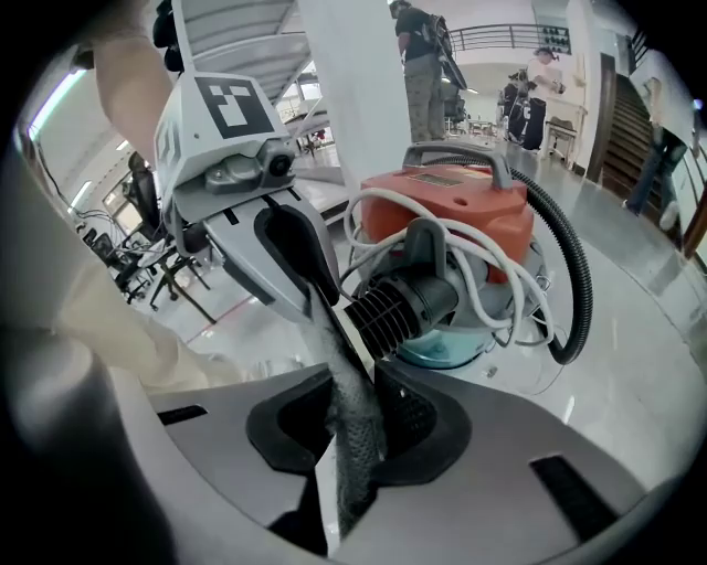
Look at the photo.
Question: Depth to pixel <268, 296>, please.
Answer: 99 mm

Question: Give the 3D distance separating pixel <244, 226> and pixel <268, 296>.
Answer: 50 mm

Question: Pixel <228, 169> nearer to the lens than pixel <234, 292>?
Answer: yes

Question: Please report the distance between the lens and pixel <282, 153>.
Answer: 102 mm

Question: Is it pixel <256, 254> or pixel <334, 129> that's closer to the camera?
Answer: pixel <256, 254>

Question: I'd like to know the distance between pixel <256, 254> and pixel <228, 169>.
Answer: 65 mm

